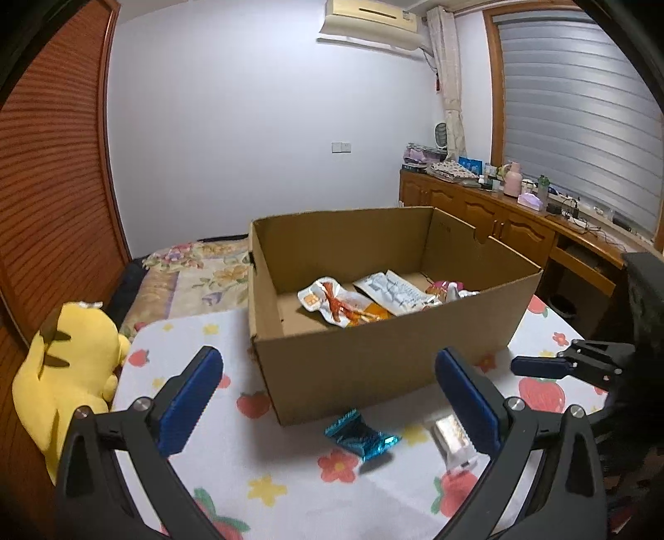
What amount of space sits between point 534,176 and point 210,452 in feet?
6.911

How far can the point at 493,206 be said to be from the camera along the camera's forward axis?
129.4 centimetres

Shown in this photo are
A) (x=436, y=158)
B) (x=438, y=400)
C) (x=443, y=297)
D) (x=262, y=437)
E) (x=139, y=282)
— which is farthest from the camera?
(x=436, y=158)

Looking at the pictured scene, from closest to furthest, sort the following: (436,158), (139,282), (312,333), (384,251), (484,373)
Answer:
1. (312,333)
2. (484,373)
3. (384,251)
4. (139,282)
5. (436,158)

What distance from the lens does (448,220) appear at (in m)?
0.370

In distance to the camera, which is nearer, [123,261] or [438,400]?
[438,400]

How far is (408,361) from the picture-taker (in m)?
0.196

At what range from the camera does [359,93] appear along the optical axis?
1709 mm

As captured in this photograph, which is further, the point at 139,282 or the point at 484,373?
the point at 139,282

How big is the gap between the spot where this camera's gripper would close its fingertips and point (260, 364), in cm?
5.4

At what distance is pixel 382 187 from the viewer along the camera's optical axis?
220.7cm

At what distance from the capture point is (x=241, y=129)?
159.0cm

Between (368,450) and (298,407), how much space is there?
6.9 centimetres

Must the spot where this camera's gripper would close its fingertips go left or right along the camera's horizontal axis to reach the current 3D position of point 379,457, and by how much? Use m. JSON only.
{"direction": "right", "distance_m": 0.043}

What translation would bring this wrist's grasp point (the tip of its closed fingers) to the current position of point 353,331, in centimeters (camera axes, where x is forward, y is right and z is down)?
(2.5, 1.5, 0.0)

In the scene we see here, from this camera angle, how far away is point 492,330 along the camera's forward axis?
0.226 meters

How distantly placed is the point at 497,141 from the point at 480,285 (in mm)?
1883

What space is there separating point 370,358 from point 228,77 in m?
2.054

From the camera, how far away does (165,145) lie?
4.679ft

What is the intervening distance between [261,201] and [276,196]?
5.09 inches

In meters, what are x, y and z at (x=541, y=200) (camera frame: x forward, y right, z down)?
(1.176, 1.370, -0.483)

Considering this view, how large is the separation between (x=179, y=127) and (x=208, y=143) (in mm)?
271

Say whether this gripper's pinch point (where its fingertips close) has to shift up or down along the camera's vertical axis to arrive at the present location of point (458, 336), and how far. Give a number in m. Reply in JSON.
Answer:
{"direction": "down", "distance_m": 0.020}

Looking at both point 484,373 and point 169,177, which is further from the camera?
point 169,177

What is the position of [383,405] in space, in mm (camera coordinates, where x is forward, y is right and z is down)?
(226, 53, 129)

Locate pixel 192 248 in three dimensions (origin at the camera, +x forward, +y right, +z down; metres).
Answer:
(1.131, -0.682, -0.133)

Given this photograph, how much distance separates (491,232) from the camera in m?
1.357
